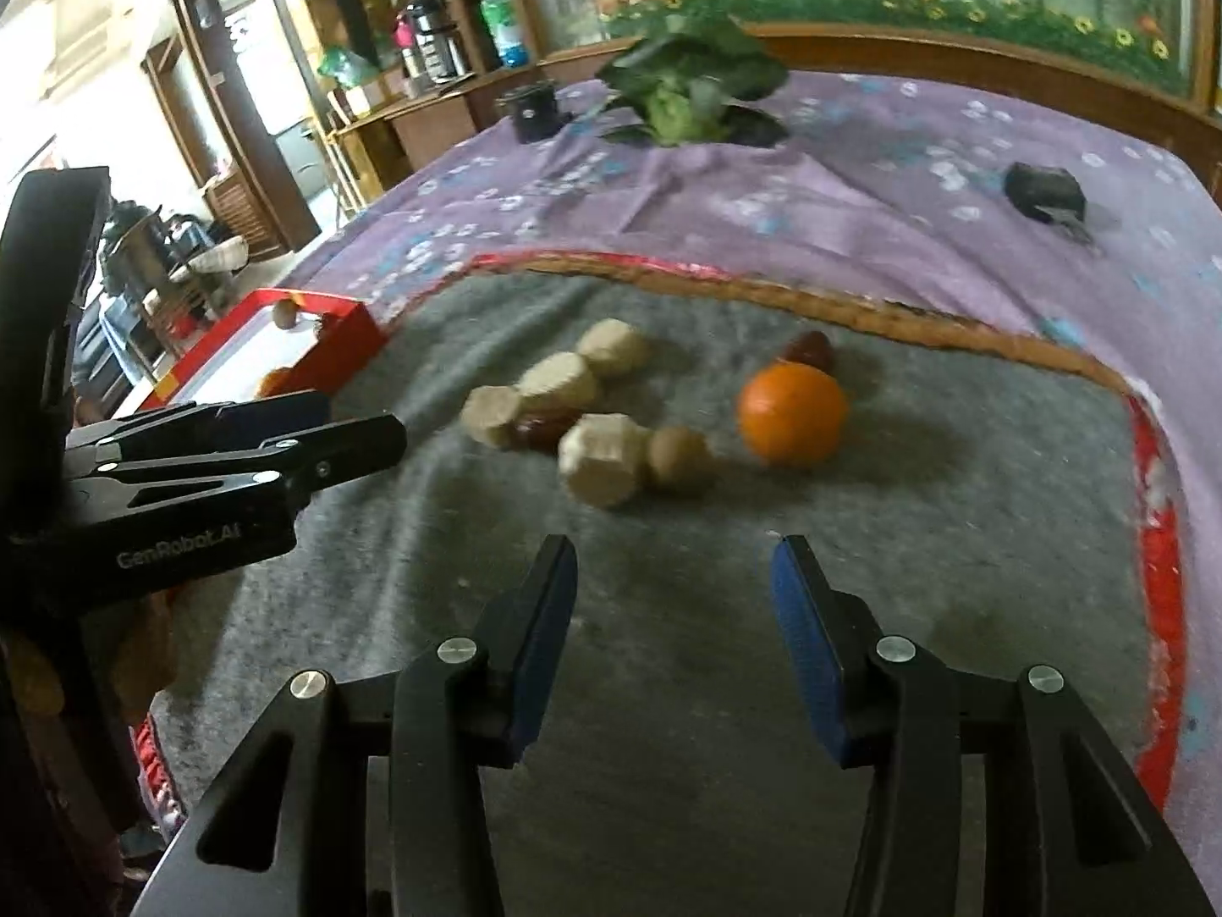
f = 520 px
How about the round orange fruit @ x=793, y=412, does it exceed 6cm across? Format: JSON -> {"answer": false}
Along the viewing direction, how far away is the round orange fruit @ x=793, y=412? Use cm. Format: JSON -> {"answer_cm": 15.3}
